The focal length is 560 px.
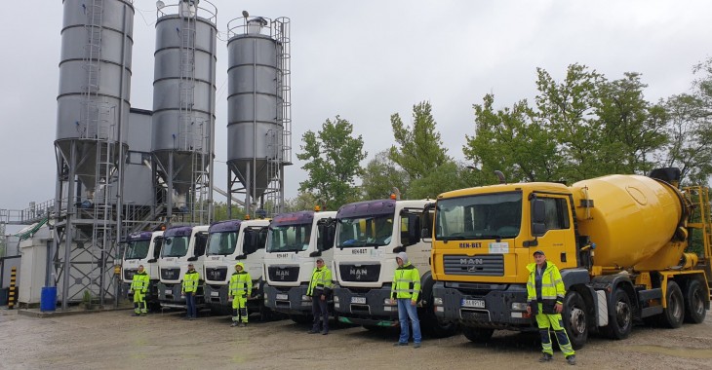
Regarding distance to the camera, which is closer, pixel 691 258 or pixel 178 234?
pixel 691 258

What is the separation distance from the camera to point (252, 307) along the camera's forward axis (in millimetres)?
16312

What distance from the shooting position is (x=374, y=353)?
1041cm

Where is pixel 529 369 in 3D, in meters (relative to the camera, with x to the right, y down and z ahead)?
(2.61, 2.78, 8.50)

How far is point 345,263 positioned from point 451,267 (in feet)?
9.97

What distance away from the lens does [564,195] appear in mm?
10188

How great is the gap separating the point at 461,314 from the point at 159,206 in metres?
20.9

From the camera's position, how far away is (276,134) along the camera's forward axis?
92.2ft

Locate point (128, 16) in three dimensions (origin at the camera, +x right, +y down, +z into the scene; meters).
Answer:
(-9.88, -7.34, 24.50)

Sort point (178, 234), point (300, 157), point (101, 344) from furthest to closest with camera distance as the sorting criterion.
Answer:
point (300, 157)
point (178, 234)
point (101, 344)

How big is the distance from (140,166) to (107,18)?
801 cm

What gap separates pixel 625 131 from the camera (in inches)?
985

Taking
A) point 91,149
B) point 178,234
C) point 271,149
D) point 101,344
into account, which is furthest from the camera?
point 271,149

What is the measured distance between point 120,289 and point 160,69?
402 inches

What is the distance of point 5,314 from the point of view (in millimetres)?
23016

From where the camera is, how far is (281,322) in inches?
633

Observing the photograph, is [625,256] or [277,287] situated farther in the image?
[277,287]

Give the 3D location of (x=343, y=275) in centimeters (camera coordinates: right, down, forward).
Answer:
(-27, 199, 1245)

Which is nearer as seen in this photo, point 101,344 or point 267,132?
point 101,344

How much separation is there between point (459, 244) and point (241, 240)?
842 cm

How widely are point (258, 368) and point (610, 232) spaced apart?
6914 mm

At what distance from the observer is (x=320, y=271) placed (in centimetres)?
1320

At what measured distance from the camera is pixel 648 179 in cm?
1273
